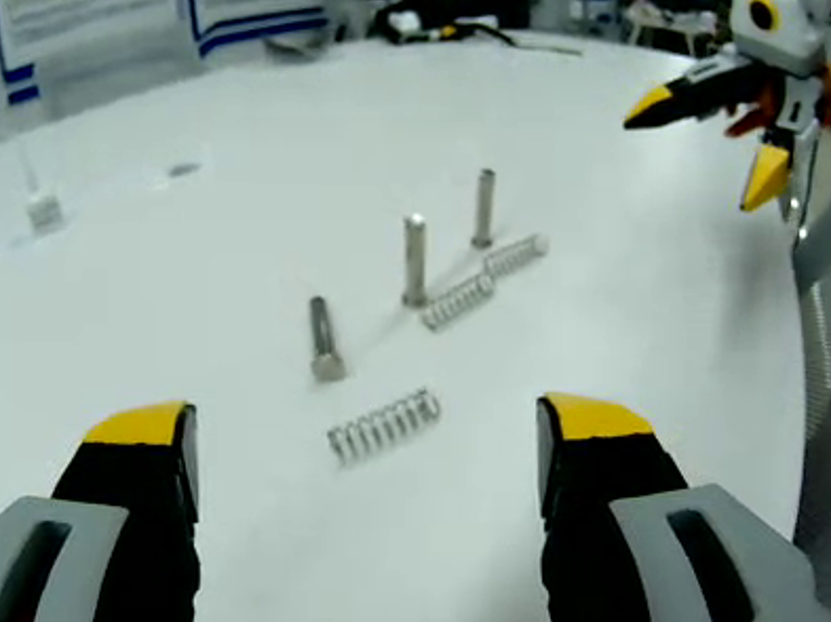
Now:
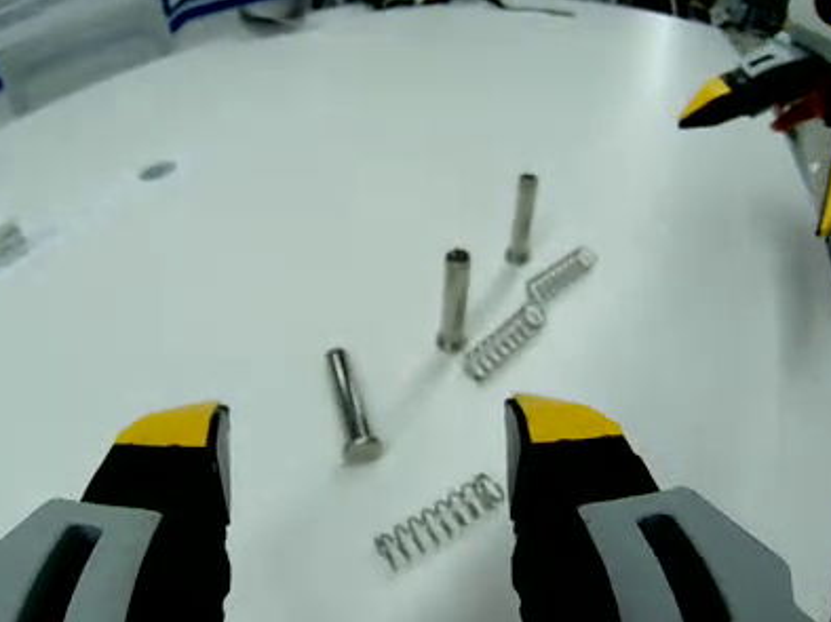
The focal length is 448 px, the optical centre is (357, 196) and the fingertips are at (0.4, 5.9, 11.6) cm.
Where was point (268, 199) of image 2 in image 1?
[276, 194]
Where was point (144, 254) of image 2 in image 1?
[165, 231]
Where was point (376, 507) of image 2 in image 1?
[334, 411]
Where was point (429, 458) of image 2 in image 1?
[383, 379]
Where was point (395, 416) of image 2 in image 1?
[361, 351]
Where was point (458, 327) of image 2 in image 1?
[419, 288]
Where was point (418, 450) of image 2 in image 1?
[375, 373]
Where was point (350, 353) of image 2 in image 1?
[327, 301]
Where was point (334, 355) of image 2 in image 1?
[315, 301]
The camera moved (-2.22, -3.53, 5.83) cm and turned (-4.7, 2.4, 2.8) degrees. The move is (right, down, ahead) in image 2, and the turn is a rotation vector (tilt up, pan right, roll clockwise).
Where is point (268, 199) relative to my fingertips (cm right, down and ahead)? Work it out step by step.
Match in image 1: (276, 194)
Lens distortion: small
With the camera's turn undone = (276, 194) rotated by (4.7, -2.4, -2.8) degrees = (255, 161)
Shift in y = 161 - 199 = -38 px
Pixels from centre = 161 - 196 = -35 px
Depth = (focal length * move down - pixels from centre * move ahead) / shift = (448 * (-3.53) - (-35) * 5.83) / (-38) = (-1581.44 - (-204.05)) / (-38) = -1377.39 / (-38) = 36.2 cm
Right of the camera = (x - centre x) * depth / focal length = (268 - 357) * 36.2 / 448 = -7.2 cm
Down from the camera = (y - centre y) * depth / focal length = (199 - 196) * 36.2 / 448 = 0.2 cm
From the fingertips = (right, down, depth) - fingertips = (-7.2, 0.2, 36.2) - (0.4, 5.9, 11.6) = (-7.6, -5.7, 24.6) cm
Between the fingers? no
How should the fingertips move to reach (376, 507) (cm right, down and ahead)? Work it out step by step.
Match in image 1: (334, 411)
Lens distortion: too large to triangulate
Estimated depth ~ 14.7 cm
Right of the camera ~ 0.8 cm
Down from the camera ~ 12.3 cm
From the fingertips = (right, down, depth) - fingertips = (0.8, 12.3, 14.7) - (0.4, 5.9, 11.6) = (0.4, 6.4, 3.1) cm
Between the fingers? no
